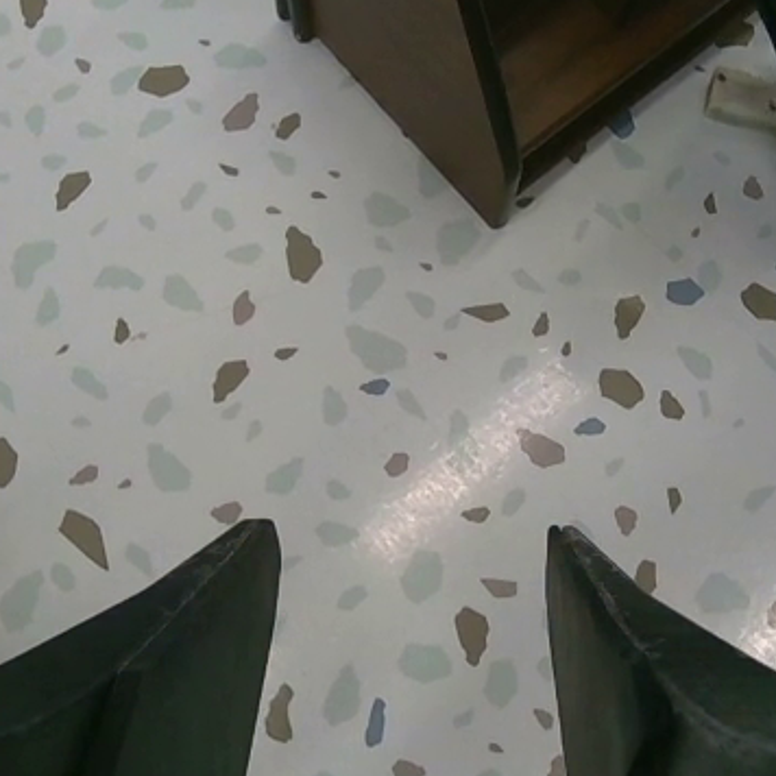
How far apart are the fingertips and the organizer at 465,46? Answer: The organizer at 465,46 is 18.2cm away.
